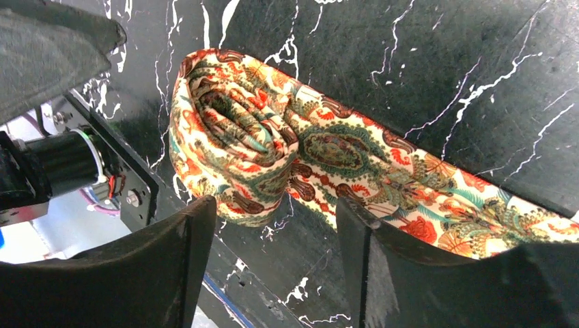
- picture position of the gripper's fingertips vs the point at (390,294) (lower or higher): higher
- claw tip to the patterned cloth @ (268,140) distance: 0.031m
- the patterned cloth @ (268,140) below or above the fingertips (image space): above
